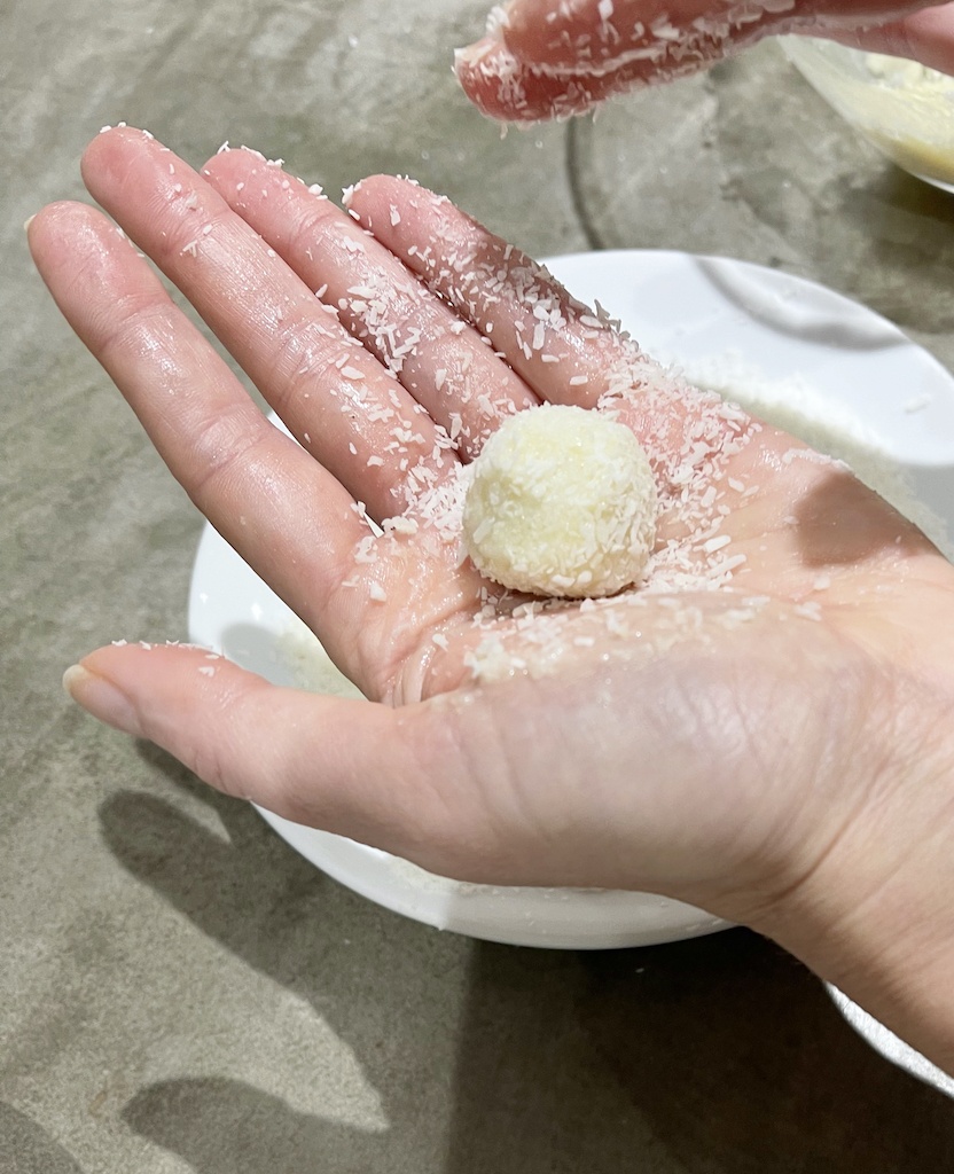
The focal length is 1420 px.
Question: From the camera, how far is the coconut truffle ball at (562, 505) in millimetres? Number only.
Answer: 207

Question: How far from the camera would you say the surface at (814, 907) is in millimetres? Number only.
Answer: 184

Question: Which one is farther, camera-wise: the surface at (552, 493) or the surface at (716, 839)?
Answer: surface at (552, 493)

Question: So how far away from us is the surface at (857, 856) in this picture in millimetres? Number only.
Answer: 180

Question: Distance of the coconut truffle ball at (562, 505) relative to the surface at (716, 839) in millimetres? Number only.
Answer: 56

